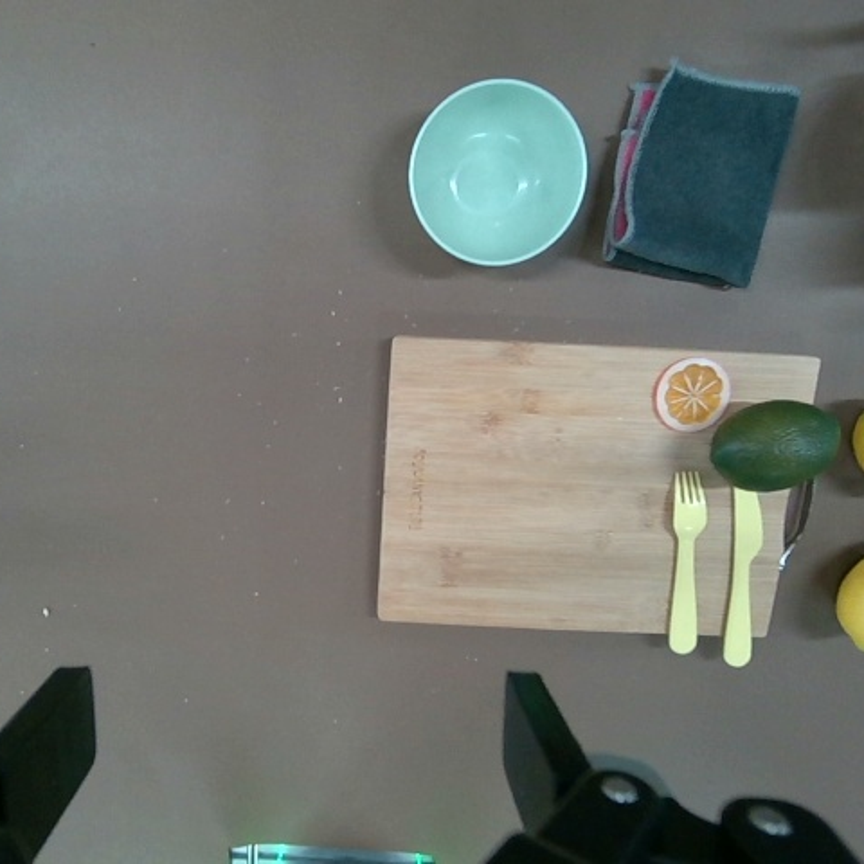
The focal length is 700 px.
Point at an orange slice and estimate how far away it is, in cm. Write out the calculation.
Pixel: (693, 387)
Edge pixels: (693, 357), (693, 431)
Apparent size = 431 - 357 = 74 px
Real size: about 5.7 cm
Distance = focal length * real size / apparent size = 700 * 5.7 / 74 = 53.9 cm
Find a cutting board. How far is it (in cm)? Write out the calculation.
Pixel: (533, 459)
Edge pixels: (590, 631), (604, 349)
Apparent size = sqrt((604 - 590)^2 + (631 - 349)^2) = 282 px
Real size: about 23.6 cm
Distance = focal length * real size / apparent size = 700 * 23.6 / 282 = 58.6 cm
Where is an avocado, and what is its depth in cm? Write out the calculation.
Pixel: (773, 445)
Edge pixels: (775, 400), (775, 490)
Apparent size = 490 - 400 = 90 px
Real size: about 6.5 cm
Distance = focal length * real size / apparent size = 700 * 6.5 / 90 = 50.6 cm
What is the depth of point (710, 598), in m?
0.57
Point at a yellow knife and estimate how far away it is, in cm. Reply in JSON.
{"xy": [749, 521], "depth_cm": 55.0}
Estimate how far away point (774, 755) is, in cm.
61.7
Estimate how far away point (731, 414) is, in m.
0.54
